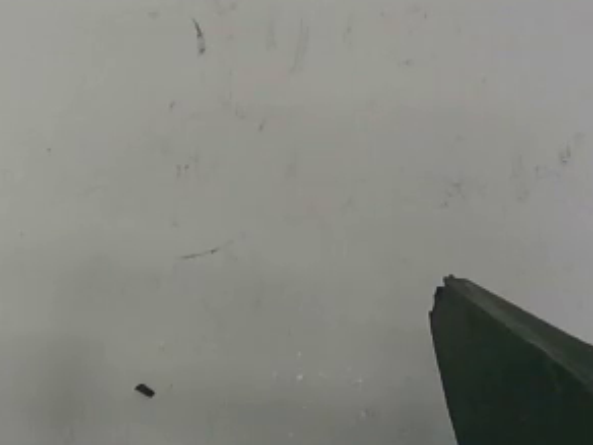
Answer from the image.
Along the camera's viewing axis, point (535, 185) is 210 mm out.
The vector from point (512, 86) to point (356, 320) has a length of 80 mm.
The camera is separated from point (512, 86) by 222 mm.
